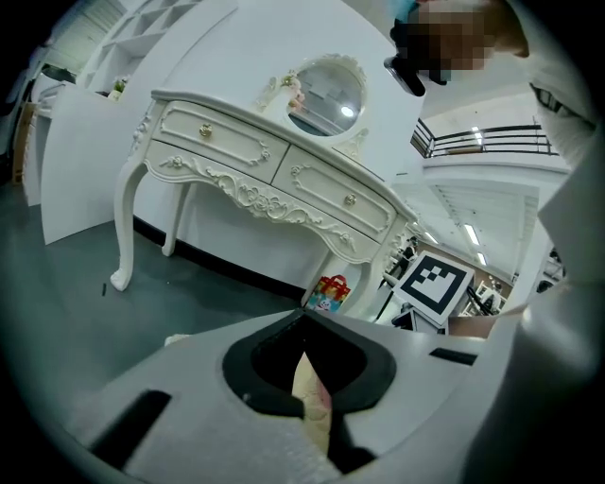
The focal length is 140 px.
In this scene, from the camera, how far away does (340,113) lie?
2.169 feet

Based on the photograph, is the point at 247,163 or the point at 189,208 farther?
the point at 189,208

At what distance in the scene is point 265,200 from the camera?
1.131 feet

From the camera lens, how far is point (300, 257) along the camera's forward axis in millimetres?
880

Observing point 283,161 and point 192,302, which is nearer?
point 283,161

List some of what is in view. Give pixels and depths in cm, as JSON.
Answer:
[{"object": "white carved dressing table", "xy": [265, 175], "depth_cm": 33.7}]

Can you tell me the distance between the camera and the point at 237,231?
0.77 meters

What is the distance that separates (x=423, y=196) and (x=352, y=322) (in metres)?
4.55

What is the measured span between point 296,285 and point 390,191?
78.6cm

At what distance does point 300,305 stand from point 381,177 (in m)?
0.99

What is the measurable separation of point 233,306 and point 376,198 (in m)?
0.79

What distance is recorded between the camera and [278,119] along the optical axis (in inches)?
21.40

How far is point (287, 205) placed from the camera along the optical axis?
0.36 metres

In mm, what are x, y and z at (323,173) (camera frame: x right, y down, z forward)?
(57, -171, 347)

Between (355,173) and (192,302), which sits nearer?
(355,173)

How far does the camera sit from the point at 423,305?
10.1 centimetres

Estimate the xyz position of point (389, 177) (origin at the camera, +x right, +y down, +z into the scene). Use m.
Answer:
(0.558, -0.394, 0.777)

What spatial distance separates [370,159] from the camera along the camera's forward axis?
72.2 cm
